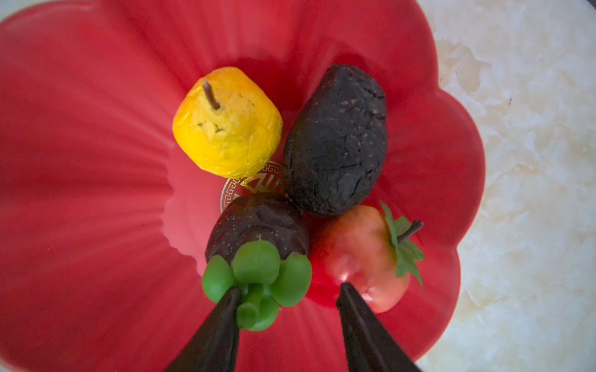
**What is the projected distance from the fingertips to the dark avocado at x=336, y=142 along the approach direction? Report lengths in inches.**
Roughly 1.3 inches.

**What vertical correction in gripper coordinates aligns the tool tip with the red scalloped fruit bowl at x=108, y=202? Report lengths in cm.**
Go 2.5 centimeters up.

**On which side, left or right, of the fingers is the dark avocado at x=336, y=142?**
right

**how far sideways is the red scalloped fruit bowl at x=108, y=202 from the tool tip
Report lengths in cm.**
My estimate is 10.1 centimeters to the left.

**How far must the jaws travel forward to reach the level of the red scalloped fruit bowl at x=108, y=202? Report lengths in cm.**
Around 3.4 centimeters forward.

